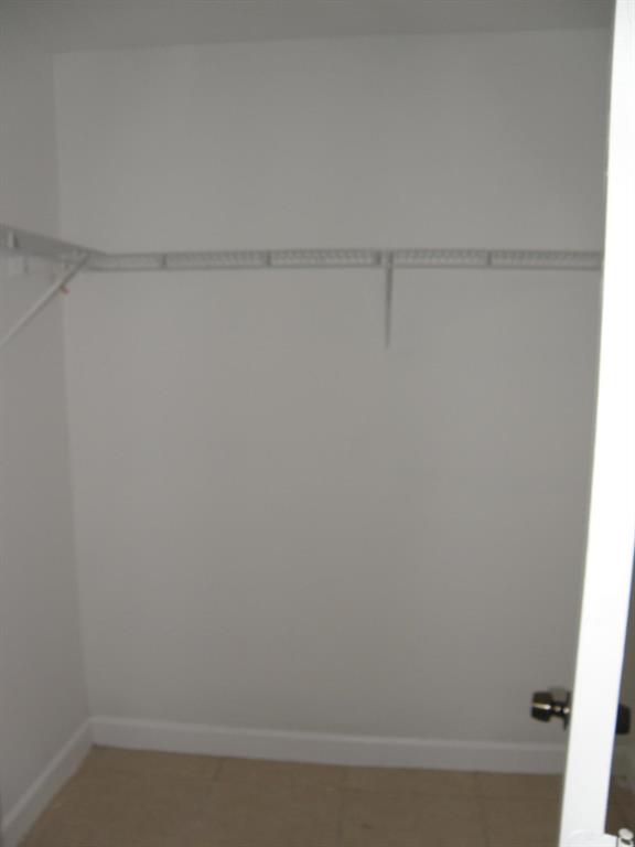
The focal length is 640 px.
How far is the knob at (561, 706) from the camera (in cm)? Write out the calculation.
Edge pixels: (531, 700), (630, 725)
Actual size: about 17.4 cm
Size in the image = sqrt((630 - 531)^2 + (725 - 700)^2) = 102 px
Distance = focal length * actual size / size in the image = 640 * 17.4 / 102 = 109.2 cm
